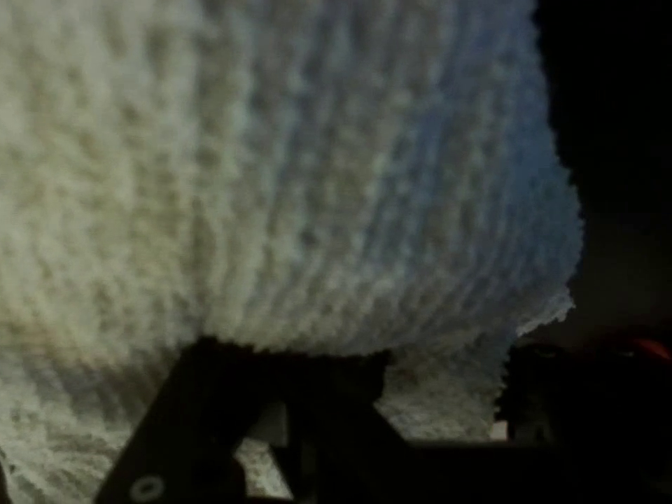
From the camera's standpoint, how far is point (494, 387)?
13.1 centimetres

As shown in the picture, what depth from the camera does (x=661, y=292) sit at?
21.0 centimetres

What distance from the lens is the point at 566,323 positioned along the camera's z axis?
0.210 metres

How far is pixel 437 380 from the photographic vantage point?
134mm

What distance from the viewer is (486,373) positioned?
131mm

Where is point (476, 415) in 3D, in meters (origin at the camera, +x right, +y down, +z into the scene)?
(0.036, 0.043, 0.135)

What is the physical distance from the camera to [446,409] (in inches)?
5.33

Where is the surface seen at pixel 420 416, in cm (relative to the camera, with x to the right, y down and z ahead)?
(2.2, 4.4, 13.7)

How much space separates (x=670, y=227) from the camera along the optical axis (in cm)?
17.8

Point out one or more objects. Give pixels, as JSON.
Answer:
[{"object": "towel", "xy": [250, 175]}]

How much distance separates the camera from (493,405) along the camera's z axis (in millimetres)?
133
